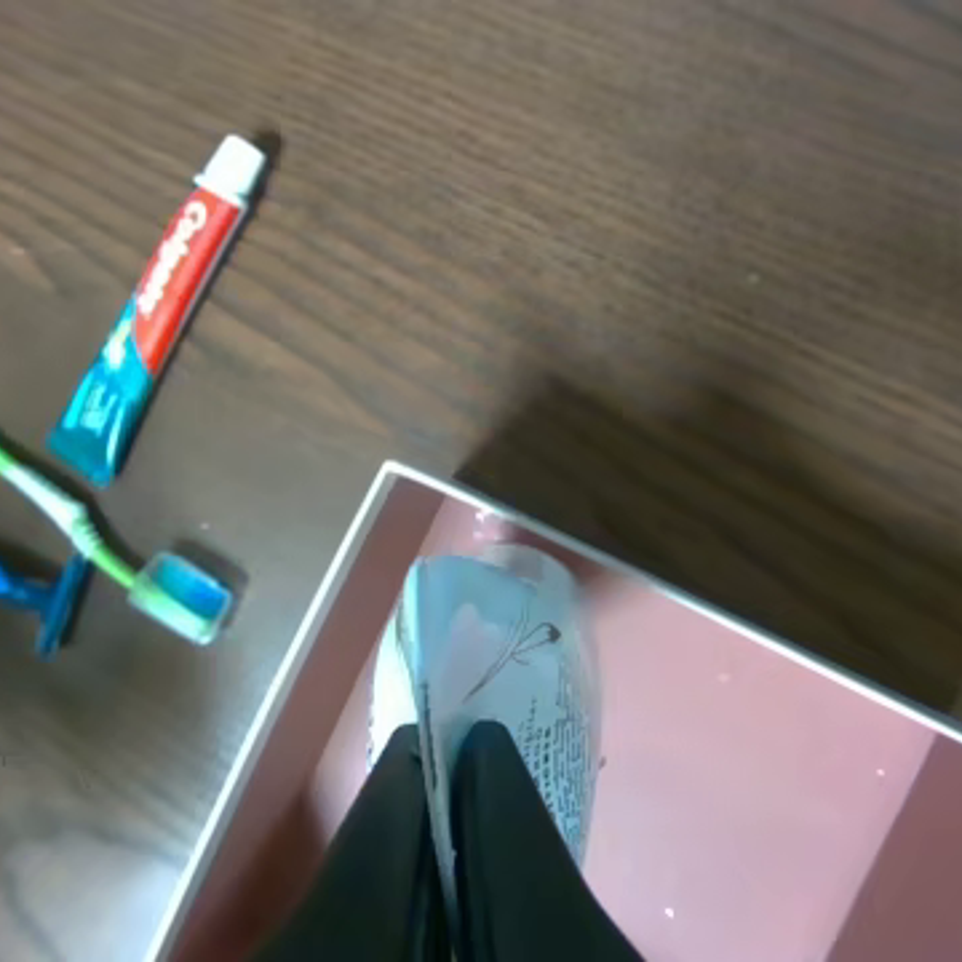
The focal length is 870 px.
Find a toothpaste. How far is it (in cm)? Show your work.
Location: (92, 436)
Opposite edges: (76, 468), (240, 141)
Size in the image = √((240 − 76)² + (468 − 141)²) = 366 px
Real size ≈ 14.5 cm
Distance from the camera = focal length × real size / size in the image = 870 × 14.5 / 366 = 34.5 cm
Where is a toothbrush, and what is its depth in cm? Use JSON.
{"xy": [169, 570], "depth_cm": 33.5}
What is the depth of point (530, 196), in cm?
32.9
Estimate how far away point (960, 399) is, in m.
0.295
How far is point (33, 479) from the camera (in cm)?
35.0
